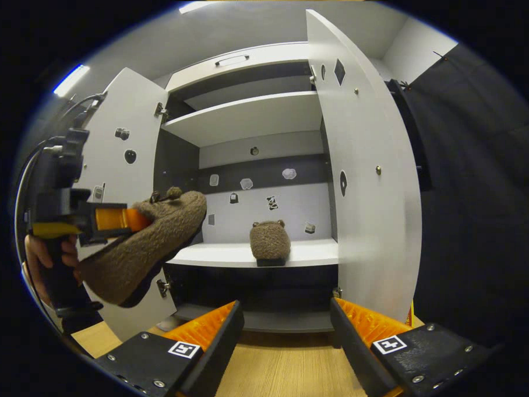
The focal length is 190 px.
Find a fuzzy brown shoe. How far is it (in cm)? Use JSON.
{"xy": [270, 238], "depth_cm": 33.8}
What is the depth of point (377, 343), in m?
0.06
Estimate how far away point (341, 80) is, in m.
0.17
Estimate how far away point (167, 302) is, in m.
0.42
